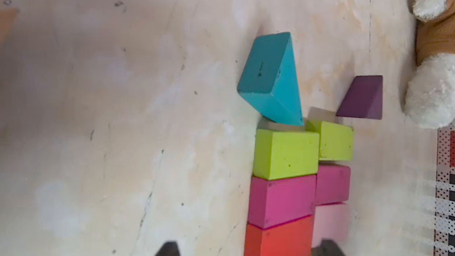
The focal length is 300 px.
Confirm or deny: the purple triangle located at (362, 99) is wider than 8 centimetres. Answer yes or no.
no
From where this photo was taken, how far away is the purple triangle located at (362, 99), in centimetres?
29.1 centimetres
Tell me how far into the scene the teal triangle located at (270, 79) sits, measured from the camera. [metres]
0.181 metres
